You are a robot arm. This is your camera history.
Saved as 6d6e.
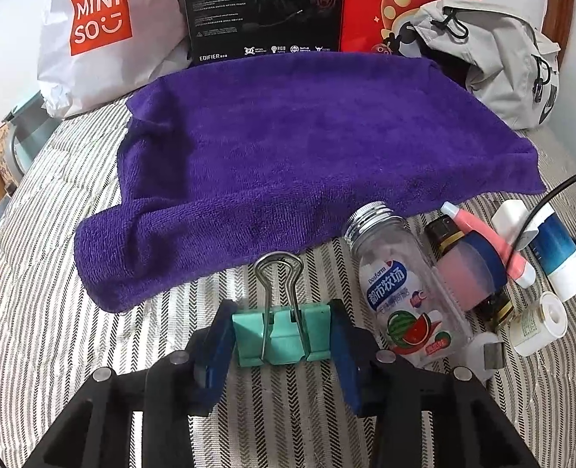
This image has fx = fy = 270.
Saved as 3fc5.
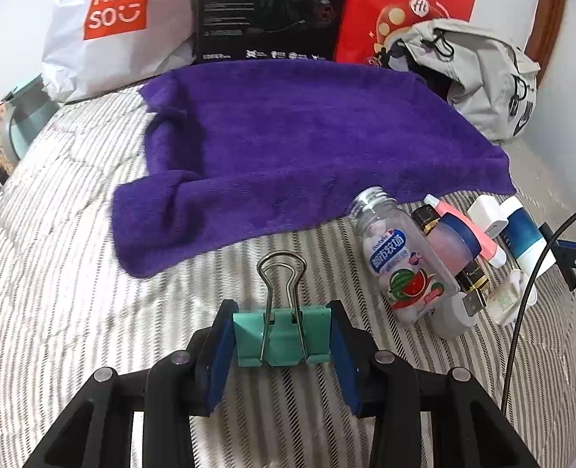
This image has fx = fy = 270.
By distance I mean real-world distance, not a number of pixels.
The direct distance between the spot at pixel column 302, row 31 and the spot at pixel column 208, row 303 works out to 38.4 cm.
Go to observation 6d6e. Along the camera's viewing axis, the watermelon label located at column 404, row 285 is 9.7 cm out.
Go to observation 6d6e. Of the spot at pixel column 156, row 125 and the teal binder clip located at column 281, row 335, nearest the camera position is the teal binder clip located at column 281, row 335.
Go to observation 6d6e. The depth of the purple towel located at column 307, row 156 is 18.4 cm.
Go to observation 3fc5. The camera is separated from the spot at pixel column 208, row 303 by 13.3 cm.
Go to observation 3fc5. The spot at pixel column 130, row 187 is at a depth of 11.7 cm.
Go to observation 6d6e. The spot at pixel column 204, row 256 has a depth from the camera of 12.8 cm.
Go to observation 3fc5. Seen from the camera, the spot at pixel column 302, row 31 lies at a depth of 30.6 cm.
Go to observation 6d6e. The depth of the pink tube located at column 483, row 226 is 14.3 cm.
